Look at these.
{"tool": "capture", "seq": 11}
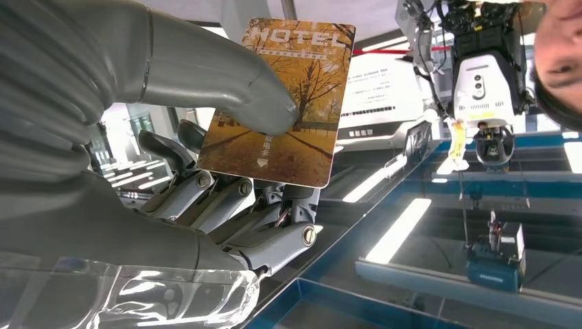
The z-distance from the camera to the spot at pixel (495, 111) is 5.1 ft.
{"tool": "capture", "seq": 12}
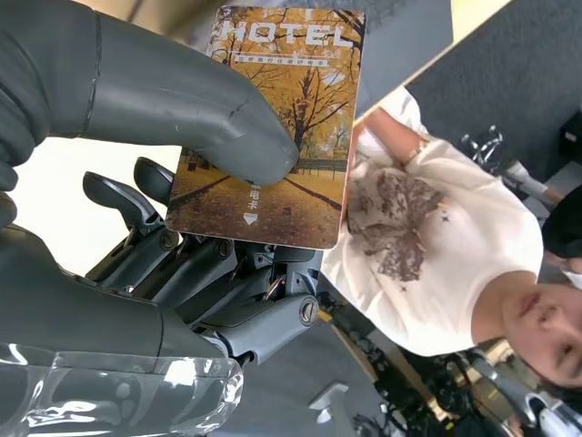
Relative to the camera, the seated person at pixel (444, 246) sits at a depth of 2.6 ft.
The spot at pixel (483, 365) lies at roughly 5.7 ft from the camera.
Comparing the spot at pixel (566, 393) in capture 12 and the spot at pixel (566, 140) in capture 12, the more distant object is the spot at pixel (566, 140) in capture 12.
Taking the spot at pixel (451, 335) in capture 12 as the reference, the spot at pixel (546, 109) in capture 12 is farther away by 5.3 ft.
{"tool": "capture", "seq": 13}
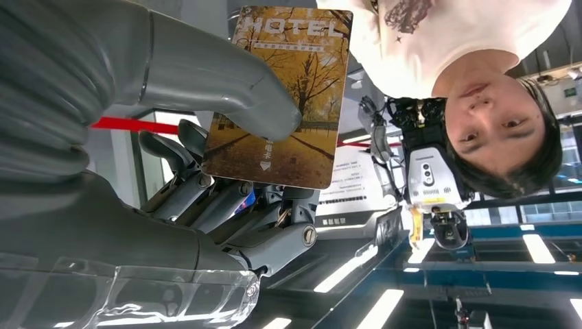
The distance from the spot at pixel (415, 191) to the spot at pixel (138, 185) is 10.7 ft.
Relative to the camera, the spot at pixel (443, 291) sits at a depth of 11.7 ft.
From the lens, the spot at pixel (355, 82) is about 11.6 ft away.
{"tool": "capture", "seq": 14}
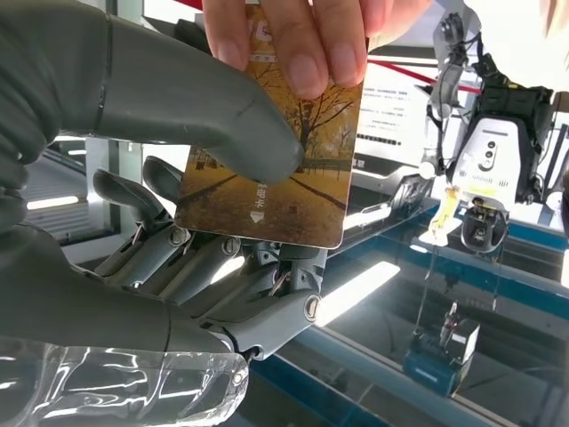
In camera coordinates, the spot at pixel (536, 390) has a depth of 8.7 ft.
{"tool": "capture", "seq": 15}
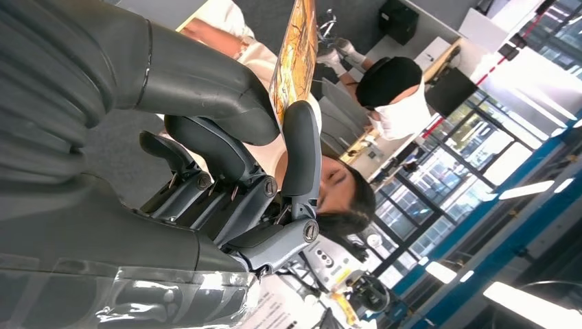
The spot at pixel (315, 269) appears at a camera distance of 6.2 ft.
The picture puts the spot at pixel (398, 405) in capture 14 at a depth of 7.3 ft.
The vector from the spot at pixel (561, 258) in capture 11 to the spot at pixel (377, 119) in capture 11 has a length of 15.2 ft.
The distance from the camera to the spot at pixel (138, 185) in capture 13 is 12.0 ft.
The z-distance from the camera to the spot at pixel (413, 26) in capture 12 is 1.8 ft.
